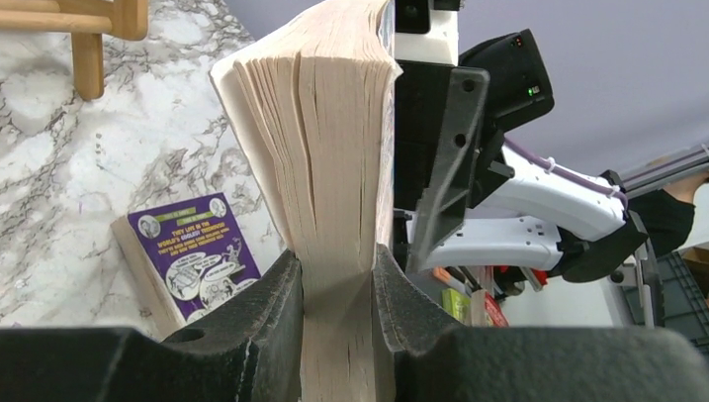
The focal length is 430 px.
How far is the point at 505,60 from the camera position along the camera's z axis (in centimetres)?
32.1

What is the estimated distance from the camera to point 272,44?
11.5cm

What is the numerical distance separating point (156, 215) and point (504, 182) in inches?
13.36

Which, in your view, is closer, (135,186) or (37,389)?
(37,389)

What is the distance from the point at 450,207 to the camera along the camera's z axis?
27.1 centimetres

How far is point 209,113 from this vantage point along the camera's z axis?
574mm

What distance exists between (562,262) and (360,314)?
1.542 ft

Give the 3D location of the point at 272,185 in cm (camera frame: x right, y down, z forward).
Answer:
(-2.3, -0.4, 11.9)

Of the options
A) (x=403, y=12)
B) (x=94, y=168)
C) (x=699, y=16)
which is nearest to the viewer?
(x=403, y=12)

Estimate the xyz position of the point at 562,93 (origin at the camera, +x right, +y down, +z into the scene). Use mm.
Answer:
(343, -177, 697)

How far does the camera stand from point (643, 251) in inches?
25.54

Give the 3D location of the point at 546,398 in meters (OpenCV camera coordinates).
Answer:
(0.014, 0.014, 0.031)

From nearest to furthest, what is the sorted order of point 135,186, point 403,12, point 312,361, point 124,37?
point 312,361, point 403,12, point 124,37, point 135,186

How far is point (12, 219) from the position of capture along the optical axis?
1.139ft

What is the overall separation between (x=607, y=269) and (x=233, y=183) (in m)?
0.481

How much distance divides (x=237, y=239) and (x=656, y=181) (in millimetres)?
695

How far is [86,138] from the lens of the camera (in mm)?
424

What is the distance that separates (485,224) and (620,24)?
1.237 feet

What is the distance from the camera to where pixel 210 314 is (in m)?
0.086

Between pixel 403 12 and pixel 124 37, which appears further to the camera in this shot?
pixel 124 37

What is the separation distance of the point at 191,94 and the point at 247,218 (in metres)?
0.179

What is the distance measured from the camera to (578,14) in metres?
0.624

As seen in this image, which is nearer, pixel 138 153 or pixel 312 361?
pixel 312 361
